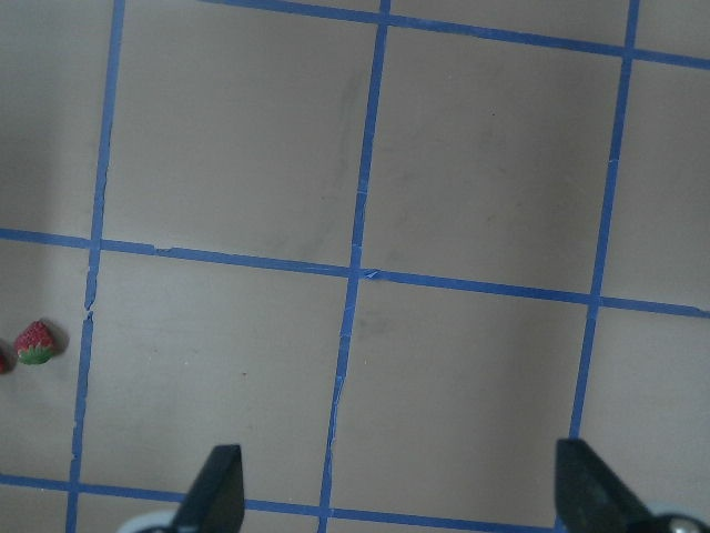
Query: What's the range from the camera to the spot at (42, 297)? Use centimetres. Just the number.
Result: 48.4
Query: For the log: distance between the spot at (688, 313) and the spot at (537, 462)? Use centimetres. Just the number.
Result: 21.0
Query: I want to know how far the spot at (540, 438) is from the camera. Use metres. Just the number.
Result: 0.511
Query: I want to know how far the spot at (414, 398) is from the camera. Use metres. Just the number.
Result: 0.504
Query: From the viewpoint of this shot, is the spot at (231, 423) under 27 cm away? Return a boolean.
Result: false
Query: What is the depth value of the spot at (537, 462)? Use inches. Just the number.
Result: 20.2
